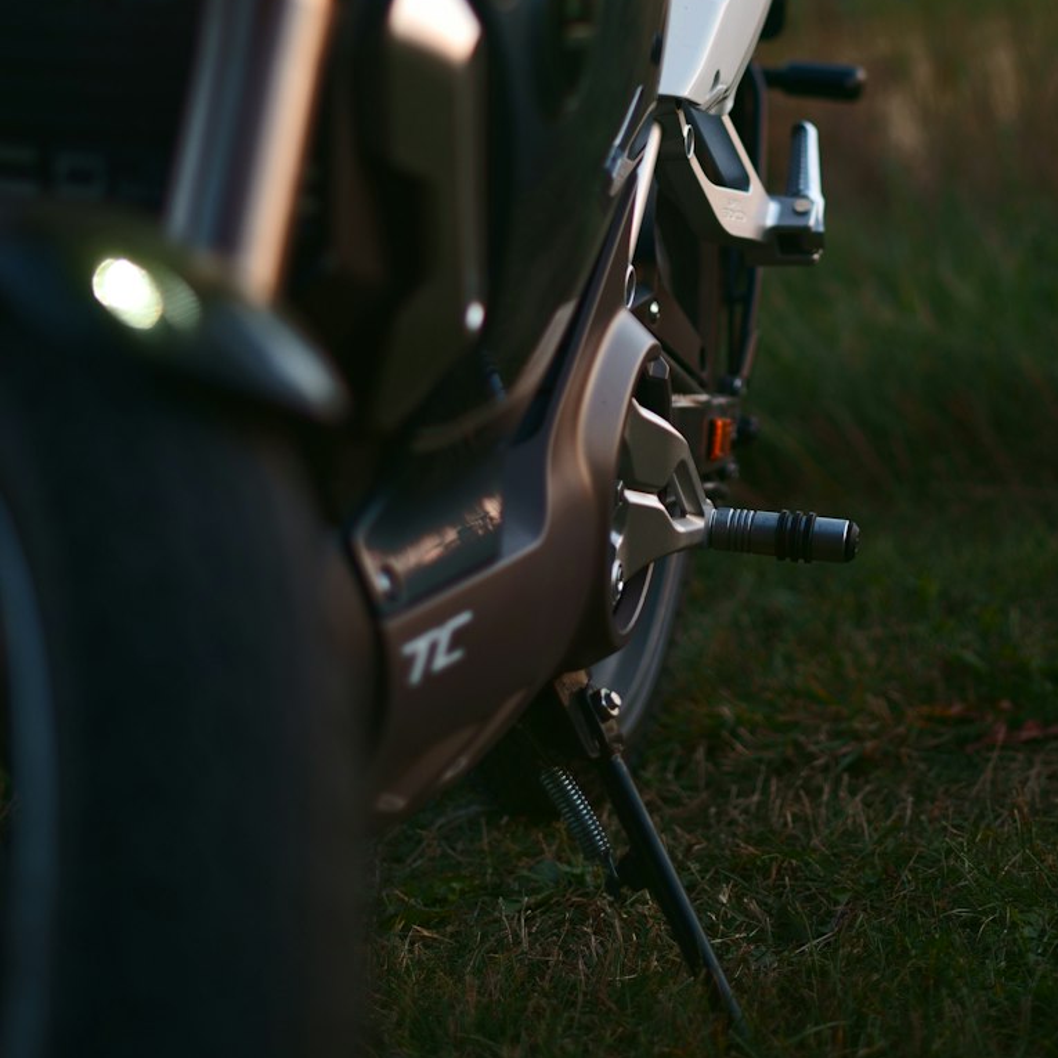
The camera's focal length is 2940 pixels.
Work out how far the rider footpeg @ (784, 534) is from the camera's viewpoint.
6.3 ft

What's the depth to the surface at (221, 170)?
4.1 ft

What's the range from the camera to the surface at (103, 892)?
4.0 ft

Depth of the surface at (296, 712) from the viewer?
4.1 ft

How far off is the surface at (454, 195) from whoever took this picture?
4.4 ft

What's the straight distance from the rider footpeg @ (784, 534) over to the surface at (103, 892)?
2.6 ft

